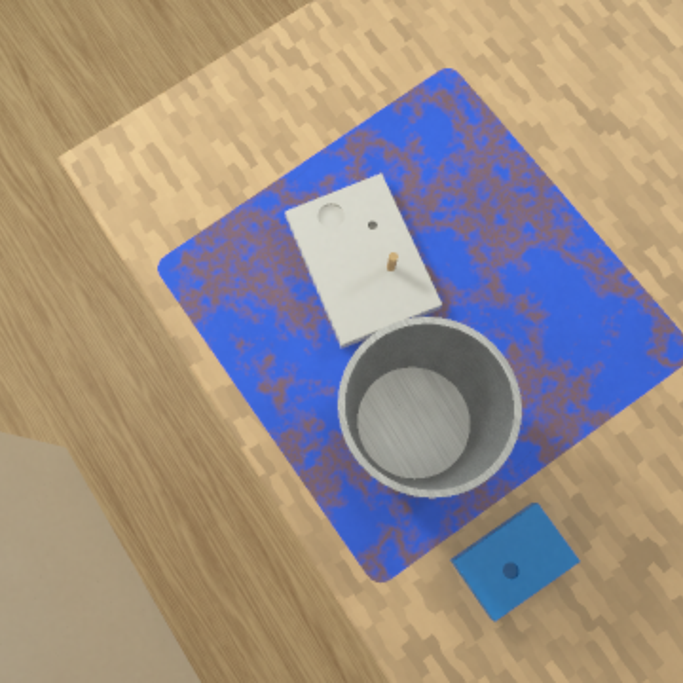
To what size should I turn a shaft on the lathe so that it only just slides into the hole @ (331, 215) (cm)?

2 cm

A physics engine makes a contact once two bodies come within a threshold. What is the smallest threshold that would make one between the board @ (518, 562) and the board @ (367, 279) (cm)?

17 cm

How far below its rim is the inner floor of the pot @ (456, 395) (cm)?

10 cm

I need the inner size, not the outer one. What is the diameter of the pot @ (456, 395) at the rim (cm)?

11 cm

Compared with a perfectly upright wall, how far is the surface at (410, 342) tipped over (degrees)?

6°

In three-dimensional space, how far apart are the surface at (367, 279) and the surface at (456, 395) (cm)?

12 cm

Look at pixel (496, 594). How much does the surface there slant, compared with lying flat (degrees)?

0°

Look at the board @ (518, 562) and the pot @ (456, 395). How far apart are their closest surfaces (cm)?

5 cm

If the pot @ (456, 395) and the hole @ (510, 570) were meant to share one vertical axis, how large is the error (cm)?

13 cm

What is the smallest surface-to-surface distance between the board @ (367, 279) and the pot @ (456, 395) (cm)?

3 cm

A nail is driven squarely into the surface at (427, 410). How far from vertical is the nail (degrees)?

0°

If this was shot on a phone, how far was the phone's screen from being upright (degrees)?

78°

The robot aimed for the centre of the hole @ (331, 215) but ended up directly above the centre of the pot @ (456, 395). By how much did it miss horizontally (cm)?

18 cm

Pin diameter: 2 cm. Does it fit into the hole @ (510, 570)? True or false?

false

